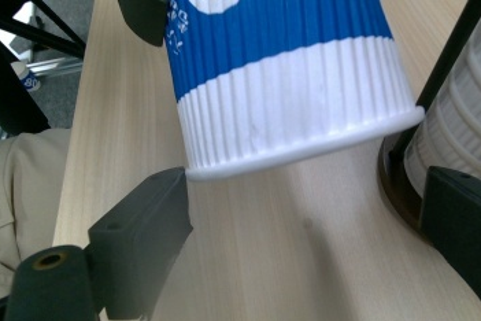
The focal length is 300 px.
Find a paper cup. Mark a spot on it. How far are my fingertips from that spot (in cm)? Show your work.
Where the fingertips would meet: pixel (301, 187), depth ≈ 11.2 cm
Paper cup: pixel (293, 91), depth ≈ 6.2 cm
Ahead = object depth - fingertip depth = 6.2 - 11.2 = -5.0 cm
Right of the fingertips ≈ -0.5 cm
Down from the fingertips ≈ -2.4 cm
Distance = sqrt(ahead^2 + right^2 + down^2) = sqrt((-5.0)^2 + (-0.5)^2 + (-2.4)^2) = 5.6 cm
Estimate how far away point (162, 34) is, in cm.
8.6
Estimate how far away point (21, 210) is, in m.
0.273
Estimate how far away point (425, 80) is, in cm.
22.2
